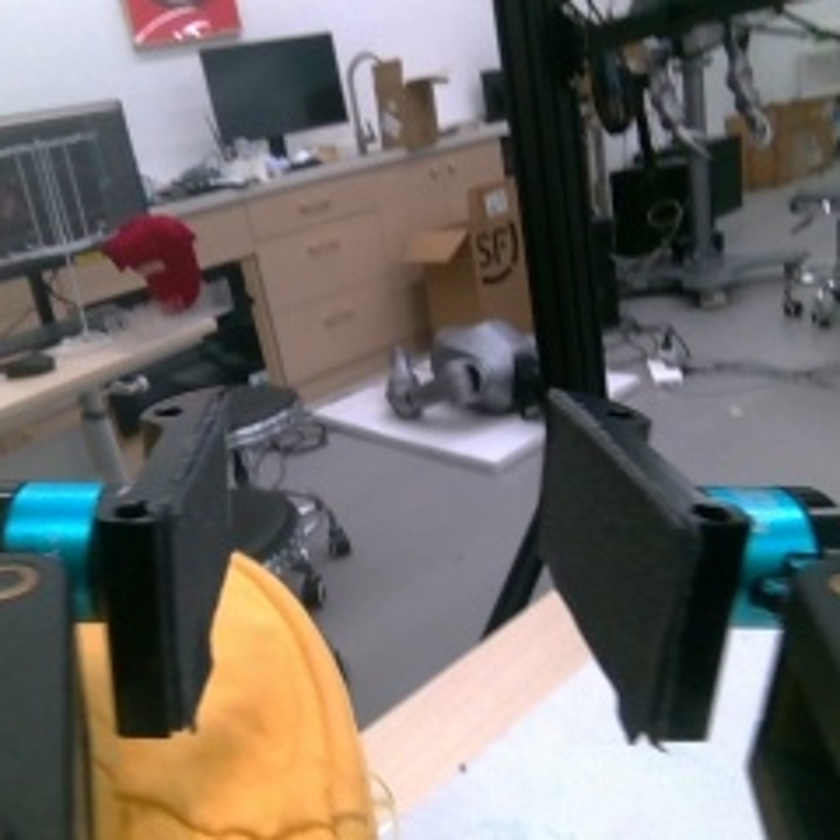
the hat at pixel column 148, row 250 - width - 0.6 ft
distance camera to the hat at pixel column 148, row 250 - 4.9 ft
